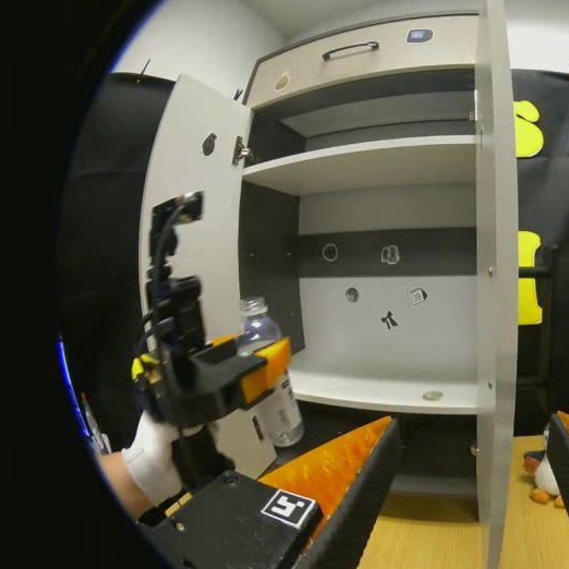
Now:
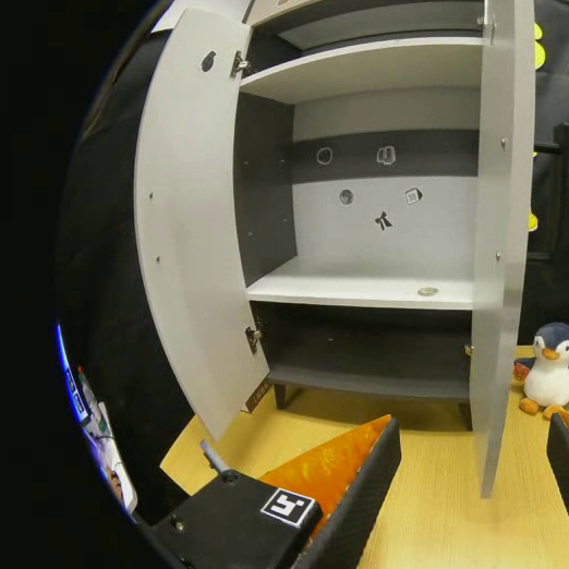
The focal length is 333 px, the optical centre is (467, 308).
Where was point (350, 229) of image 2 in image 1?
[357, 329]
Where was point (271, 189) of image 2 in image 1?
[278, 281]
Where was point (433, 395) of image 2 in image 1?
[443, 491]
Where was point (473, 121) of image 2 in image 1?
[471, 217]
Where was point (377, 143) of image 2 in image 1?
[381, 242]
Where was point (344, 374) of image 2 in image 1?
hidden
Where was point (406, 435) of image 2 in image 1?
[415, 526]
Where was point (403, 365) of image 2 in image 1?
[412, 463]
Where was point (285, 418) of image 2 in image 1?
hidden
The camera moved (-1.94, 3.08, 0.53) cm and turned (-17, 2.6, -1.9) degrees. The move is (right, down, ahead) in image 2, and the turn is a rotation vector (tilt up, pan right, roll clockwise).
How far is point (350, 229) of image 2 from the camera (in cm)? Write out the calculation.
Match in image 1: (357, 329)
Lens distortion: too large to triangulate
Depth by eye ≈ 72.6 cm
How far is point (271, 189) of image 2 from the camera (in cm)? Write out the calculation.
Match in image 1: (278, 281)
Lens distortion: too large to triangulate
Depth by eye ≈ 58.1 cm
